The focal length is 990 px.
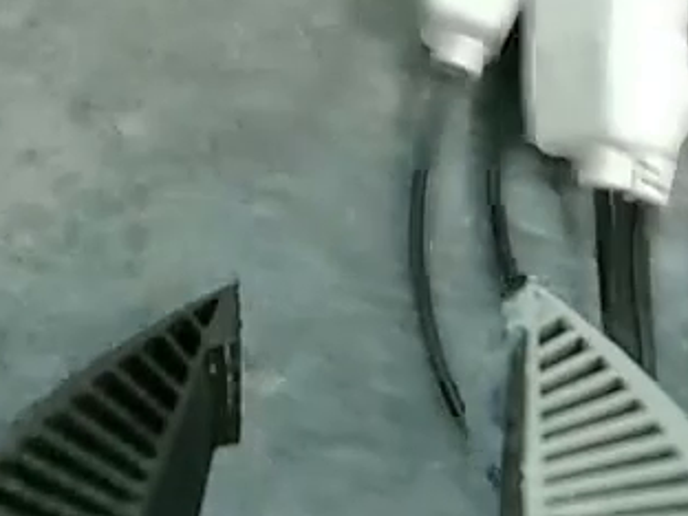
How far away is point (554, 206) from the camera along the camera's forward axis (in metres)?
0.228

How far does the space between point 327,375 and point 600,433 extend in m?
0.123

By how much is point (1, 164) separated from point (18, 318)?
40mm

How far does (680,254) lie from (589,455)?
138 mm

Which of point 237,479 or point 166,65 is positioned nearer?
point 237,479

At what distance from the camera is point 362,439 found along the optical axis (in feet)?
0.703

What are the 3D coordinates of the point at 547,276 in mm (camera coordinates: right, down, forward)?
(45, 4, 223)

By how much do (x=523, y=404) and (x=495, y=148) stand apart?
134 mm

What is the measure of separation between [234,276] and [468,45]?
0.245ft

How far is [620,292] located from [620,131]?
0.035m

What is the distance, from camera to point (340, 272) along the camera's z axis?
0.226 metres

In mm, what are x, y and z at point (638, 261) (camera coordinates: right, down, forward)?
(63, 0, 220)

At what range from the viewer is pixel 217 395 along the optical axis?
0.123 meters

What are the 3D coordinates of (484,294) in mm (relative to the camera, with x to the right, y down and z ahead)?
(31, 8, 223)

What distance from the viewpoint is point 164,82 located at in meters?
0.243

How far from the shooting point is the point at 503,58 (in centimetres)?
23.8

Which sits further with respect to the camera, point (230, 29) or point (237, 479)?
point (230, 29)

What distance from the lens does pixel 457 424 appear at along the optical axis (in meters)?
0.214

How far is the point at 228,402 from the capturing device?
0.412 ft

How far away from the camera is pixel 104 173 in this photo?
0.774ft
